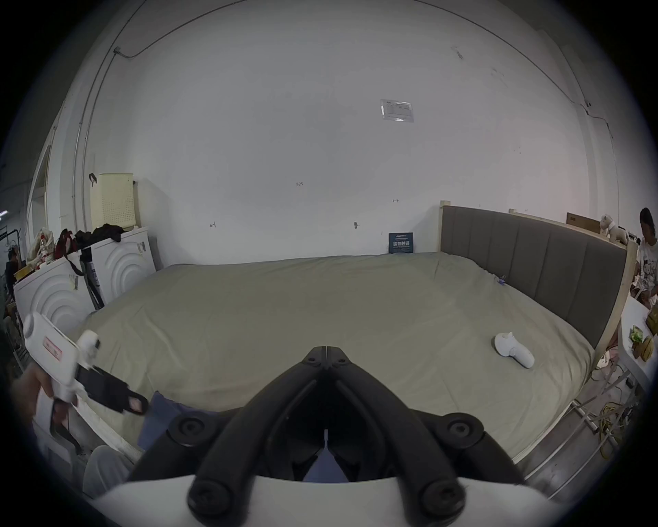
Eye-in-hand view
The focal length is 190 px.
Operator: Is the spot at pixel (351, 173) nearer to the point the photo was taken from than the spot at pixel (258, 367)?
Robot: No.
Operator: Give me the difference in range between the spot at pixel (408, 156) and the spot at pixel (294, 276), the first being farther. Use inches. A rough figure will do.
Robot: Roughly 7 in.
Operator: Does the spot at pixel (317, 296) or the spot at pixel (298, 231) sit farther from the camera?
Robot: The spot at pixel (298, 231).
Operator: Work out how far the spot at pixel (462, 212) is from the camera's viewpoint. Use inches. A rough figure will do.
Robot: Roughly 35 in.
